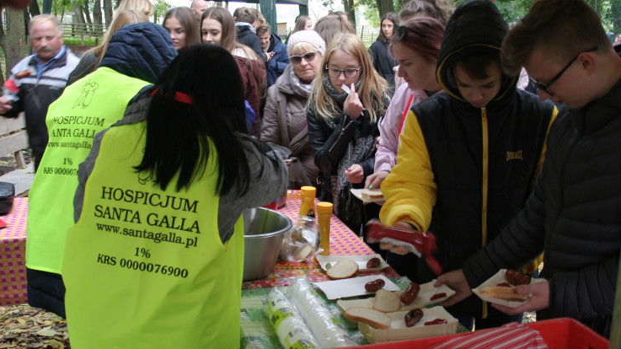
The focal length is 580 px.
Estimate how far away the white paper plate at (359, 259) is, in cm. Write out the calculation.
Opposite edges: (319, 264), (386, 262)
Real size ≈ 29.5 cm
Size in pixels = √((386 − 319)² + (264 − 262)²) = 67 px
Depth = focal length × real size ÷ size in pixels = 580 × 29.5 ÷ 67 = 255.4 cm
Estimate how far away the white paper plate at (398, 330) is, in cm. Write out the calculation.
Opposite edges: (359, 330), (455, 318)
Real size ≈ 29.7 cm
Size in pixels = √((455 − 359)² + (330 − 318)²) = 97 px
Depth = focal length × real size ÷ size in pixels = 580 × 29.7 ÷ 97 = 177.6 cm
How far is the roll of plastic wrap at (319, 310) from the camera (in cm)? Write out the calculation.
Opposite edges: (293, 279), (344, 347)
Real size ≈ 28.7 cm
Size in pixels = √((344 − 293)² + (347 − 279)²) = 85 px
Depth = focal length × real size ÷ size in pixels = 580 × 28.7 ÷ 85 = 195.8 cm
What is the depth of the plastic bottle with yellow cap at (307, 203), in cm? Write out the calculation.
Opposite edges: (308, 186), (306, 216)
Real size ≈ 14.9 cm
Size in pixels = √((308 − 306)² + (216 − 186)²) = 30 px
Depth = focal length × real size ÷ size in pixels = 580 × 14.9 ÷ 30 = 288.1 cm
